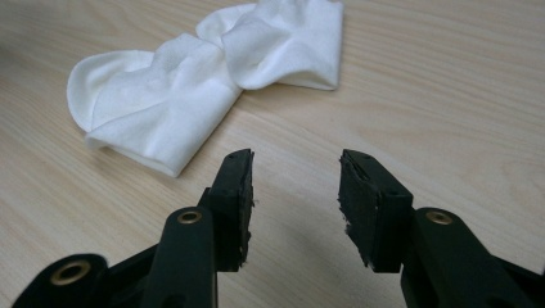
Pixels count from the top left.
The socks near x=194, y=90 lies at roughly 16.7 centimetres from the camera.
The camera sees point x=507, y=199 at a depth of 13.4 centimetres.
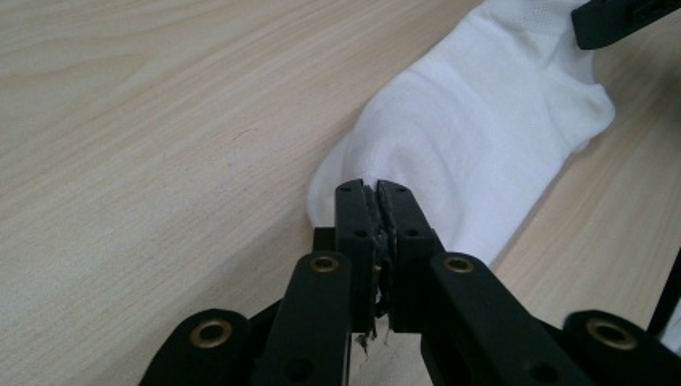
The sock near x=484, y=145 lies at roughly 15.3 centimetres from the camera.
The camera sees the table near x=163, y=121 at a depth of 14.4 centimetres.
